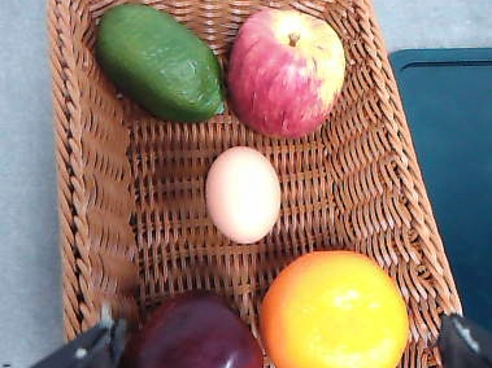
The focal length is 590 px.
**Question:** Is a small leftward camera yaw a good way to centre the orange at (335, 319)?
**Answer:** no

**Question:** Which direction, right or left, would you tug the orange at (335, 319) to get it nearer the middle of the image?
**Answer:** left

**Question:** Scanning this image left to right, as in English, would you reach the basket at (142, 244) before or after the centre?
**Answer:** before

